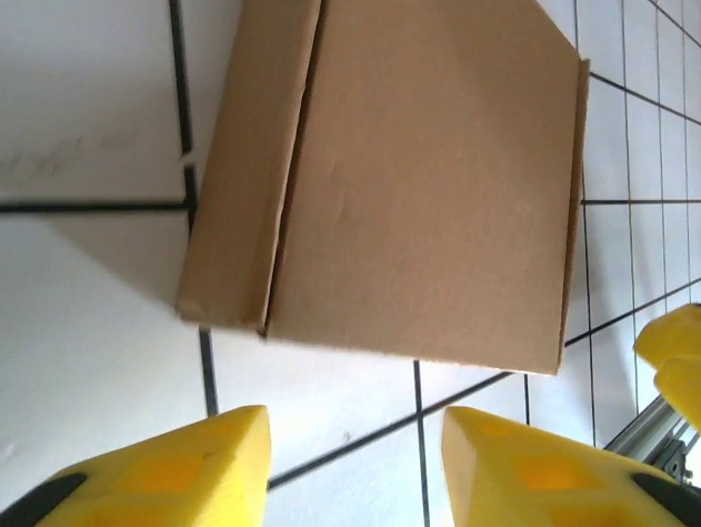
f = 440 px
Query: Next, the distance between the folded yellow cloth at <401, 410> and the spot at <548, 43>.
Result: There isn't a folded yellow cloth in this view.
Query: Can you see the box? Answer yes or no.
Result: Yes
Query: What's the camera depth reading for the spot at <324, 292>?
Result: Around 109 millimeters
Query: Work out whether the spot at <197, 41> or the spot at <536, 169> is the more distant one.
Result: The spot at <536, 169>
